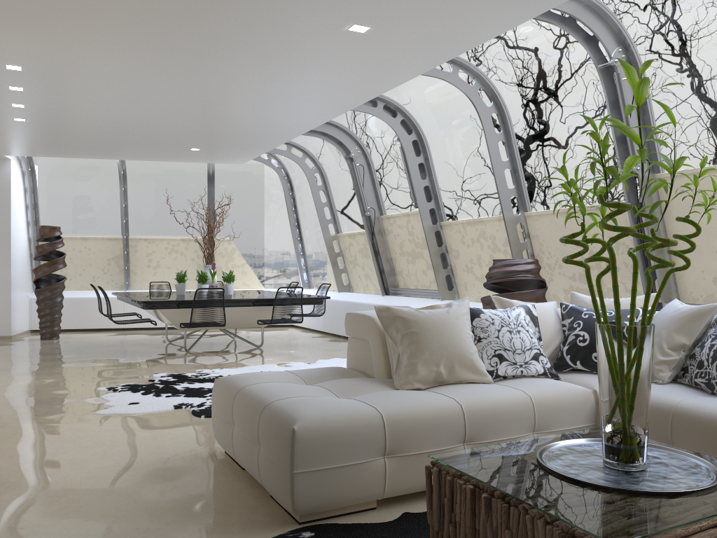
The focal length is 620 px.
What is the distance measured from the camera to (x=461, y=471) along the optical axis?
2.20 m

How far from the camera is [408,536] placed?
2.62 meters

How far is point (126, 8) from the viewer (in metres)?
4.21

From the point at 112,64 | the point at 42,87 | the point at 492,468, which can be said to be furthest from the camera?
the point at 42,87

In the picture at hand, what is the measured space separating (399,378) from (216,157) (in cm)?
722

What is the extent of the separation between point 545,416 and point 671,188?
5.30 feet

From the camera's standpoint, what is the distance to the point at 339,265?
11.0 metres

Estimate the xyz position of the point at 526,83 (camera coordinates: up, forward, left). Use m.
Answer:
(1.81, 6.05, -1.64)

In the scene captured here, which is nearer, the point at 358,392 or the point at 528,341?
the point at 358,392

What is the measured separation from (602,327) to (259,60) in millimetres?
3994

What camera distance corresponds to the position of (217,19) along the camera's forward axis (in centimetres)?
439

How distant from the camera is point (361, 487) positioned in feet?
9.26

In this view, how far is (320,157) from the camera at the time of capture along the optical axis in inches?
407

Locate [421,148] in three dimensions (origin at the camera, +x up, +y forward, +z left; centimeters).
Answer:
(152, 788, -79)

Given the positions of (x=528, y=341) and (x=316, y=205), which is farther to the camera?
(x=316, y=205)

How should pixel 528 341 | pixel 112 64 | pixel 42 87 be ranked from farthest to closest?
pixel 42 87
pixel 112 64
pixel 528 341

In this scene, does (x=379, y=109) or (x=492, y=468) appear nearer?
(x=492, y=468)

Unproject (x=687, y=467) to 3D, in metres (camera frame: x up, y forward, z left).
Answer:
(-0.72, 2.24, -1.19)

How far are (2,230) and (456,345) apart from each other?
906 cm

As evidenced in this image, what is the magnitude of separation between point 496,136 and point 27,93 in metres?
4.79

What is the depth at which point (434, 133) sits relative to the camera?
762 cm

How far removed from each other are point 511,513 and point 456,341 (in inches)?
63.6

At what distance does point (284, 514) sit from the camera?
2881mm
